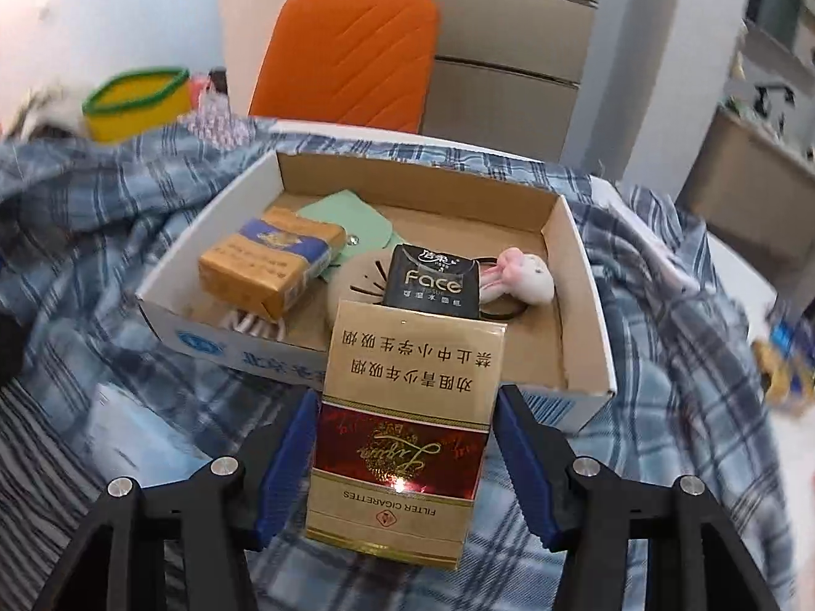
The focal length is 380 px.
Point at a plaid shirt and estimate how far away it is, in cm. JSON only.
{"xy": [669, 310], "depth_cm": 21.9}
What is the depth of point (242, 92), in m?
1.539
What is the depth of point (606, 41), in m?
1.089
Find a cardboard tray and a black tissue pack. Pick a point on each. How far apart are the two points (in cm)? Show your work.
Cardboard tray: at (584, 273), depth ≈ 20.8 cm
Black tissue pack: at (432, 281), depth ≈ 18.9 cm
Gap in the image plane ≈ 9.4 cm
Depth gap = 20.8 - 18.9 = 1.9 cm
Distance = √(gap in the image plane² + depth gap²) = √(9.4² + 1.9²) = 9.6 cm
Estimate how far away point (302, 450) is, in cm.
9.6
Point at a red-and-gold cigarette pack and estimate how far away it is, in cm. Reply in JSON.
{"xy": [406, 434], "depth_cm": 11.1}
